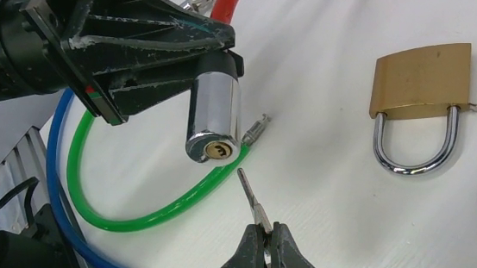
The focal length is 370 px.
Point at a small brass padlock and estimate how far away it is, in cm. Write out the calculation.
Location: (421, 89)
Edges: (370, 109), (467, 109)
Size in pixels = 467 − 370 = 97 px
Physical size ≈ 6.4 cm
Distance from the camera = focal length × physical size / size in pixels = 370 × 6.4 / 97 = 24.4 cm
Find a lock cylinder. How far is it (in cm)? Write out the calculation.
Location: (212, 131)
Edges: (190, 109), (239, 109)
Size in pixels = 239 − 190 = 49 px
Physical size ≈ 2.3 cm
Distance from the camera = focal length × physical size / size in pixels = 370 × 2.3 / 49 = 17.4 cm
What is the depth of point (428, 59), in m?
0.264
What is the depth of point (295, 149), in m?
0.313
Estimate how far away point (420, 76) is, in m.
0.263
